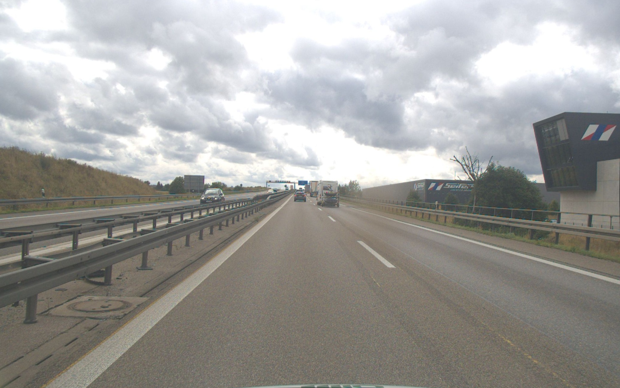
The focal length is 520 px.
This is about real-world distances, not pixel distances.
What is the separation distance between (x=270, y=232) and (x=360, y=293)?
38.7ft

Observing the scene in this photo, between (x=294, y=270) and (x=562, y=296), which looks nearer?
(x=562, y=296)

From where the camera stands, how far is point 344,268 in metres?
10.6

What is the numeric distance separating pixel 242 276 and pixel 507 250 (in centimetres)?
846

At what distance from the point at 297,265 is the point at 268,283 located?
2.19m

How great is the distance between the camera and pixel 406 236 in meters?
19.1

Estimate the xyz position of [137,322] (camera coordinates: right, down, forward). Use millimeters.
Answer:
(-2077, 1463, 6088)

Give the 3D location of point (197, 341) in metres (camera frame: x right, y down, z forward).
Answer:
(-1.22, 1.49, 5.42)

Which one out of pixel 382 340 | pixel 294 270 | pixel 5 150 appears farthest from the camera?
pixel 5 150

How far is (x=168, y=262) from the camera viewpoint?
11.2m

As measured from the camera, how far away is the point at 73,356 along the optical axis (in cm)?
486

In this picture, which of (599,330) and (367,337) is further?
(599,330)

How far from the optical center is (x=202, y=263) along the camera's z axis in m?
11.2

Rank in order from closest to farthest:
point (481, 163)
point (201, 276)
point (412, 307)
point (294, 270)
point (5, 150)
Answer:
point (412, 307) → point (201, 276) → point (294, 270) → point (481, 163) → point (5, 150)

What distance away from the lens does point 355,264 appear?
11178 millimetres

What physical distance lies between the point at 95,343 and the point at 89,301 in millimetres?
2020

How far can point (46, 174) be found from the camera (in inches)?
2243

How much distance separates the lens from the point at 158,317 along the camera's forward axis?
638 cm

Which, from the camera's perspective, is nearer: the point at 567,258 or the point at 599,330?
the point at 599,330

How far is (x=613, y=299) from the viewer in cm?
781

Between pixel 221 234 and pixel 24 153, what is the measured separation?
51171 millimetres

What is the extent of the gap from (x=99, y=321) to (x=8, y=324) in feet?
3.10

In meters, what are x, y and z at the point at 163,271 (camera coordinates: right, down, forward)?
(-2.89, 1.47, 9.96)
